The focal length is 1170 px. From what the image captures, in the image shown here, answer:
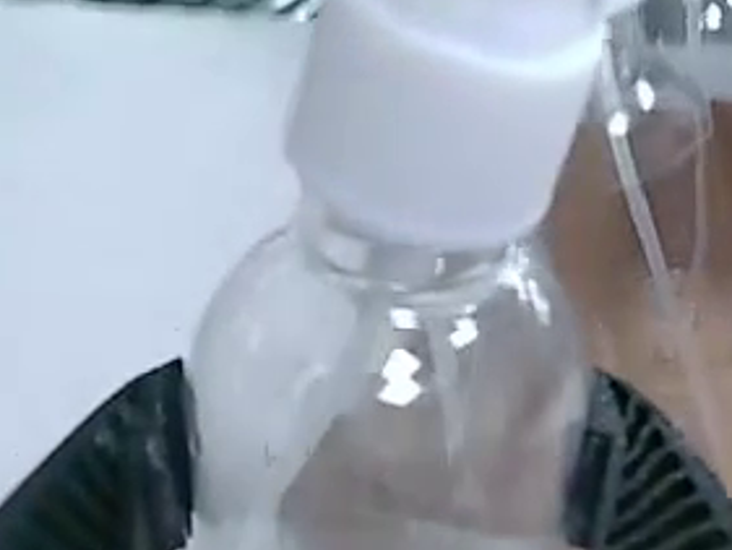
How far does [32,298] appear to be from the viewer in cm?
42.4

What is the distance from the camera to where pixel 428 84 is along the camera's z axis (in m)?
0.09

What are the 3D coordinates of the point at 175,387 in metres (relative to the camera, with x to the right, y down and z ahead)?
(-0.021, 0.012, 0.129)

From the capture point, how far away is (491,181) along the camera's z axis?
0.09 m

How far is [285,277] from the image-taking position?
0.364 feet

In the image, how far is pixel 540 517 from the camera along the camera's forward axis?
118mm

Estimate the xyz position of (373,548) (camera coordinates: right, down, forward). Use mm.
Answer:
(1, 27, 118)

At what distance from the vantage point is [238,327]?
0.382 ft

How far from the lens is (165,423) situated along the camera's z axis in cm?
12.3

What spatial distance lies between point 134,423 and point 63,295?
313 mm

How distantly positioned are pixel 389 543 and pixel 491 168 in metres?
0.04

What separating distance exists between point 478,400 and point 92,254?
0.35 metres

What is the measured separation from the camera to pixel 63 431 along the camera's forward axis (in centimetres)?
34.7

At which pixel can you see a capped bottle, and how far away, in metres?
(389, 420), 0.110 metres
